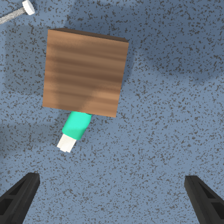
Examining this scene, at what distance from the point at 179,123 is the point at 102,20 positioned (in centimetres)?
10.3

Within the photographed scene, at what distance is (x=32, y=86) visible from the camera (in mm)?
202

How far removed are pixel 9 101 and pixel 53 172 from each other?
0.075m

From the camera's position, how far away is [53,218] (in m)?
0.246

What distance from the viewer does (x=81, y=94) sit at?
15.6 centimetres

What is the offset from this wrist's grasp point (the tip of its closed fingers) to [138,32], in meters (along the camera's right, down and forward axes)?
(0.019, -0.094, 0.059)

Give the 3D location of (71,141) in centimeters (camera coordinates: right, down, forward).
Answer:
(-3.3, 2.5, 20.7)

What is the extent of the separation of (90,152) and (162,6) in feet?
0.430

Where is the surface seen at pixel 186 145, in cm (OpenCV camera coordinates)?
(6.5, 2.9, 22.0)

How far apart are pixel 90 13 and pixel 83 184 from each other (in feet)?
0.485

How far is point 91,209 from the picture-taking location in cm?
24.3

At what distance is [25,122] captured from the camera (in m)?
0.212

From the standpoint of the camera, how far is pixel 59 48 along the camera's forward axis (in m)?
0.147

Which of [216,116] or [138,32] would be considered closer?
[138,32]

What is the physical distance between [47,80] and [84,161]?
9.8cm

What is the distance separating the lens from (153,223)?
0.248 m

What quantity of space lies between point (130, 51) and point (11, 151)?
5.28 inches

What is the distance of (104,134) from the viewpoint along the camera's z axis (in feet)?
0.709

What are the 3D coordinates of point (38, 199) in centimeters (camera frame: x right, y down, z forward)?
(-6.9, 8.3, 23.9)

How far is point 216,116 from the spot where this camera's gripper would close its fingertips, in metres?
0.123

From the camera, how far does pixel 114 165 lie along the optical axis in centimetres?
22.6
